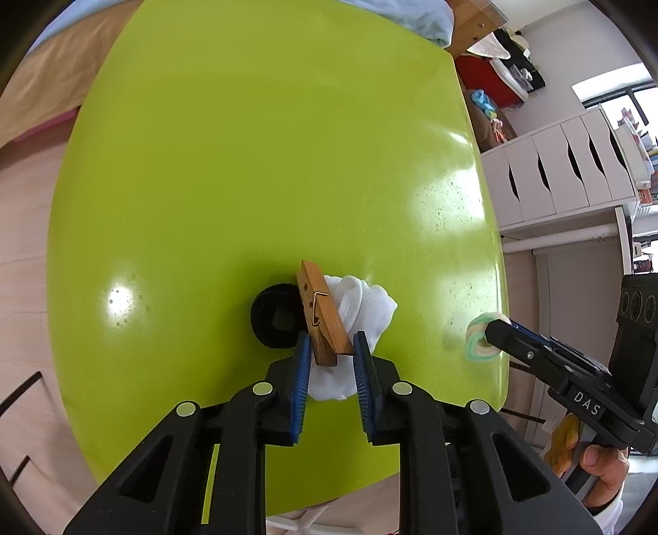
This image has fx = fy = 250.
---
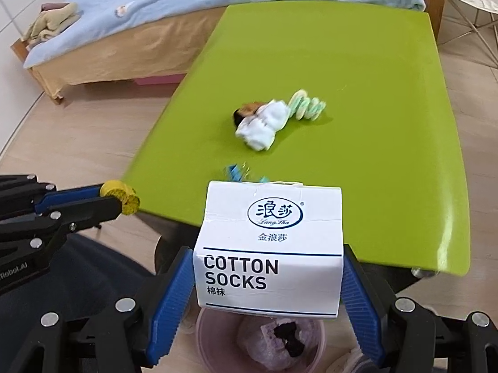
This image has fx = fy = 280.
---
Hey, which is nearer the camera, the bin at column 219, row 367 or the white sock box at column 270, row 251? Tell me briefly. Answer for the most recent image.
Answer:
Should be the white sock box.
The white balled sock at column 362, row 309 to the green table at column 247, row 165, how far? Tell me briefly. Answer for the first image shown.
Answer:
Around 0.113 meters, point to point.
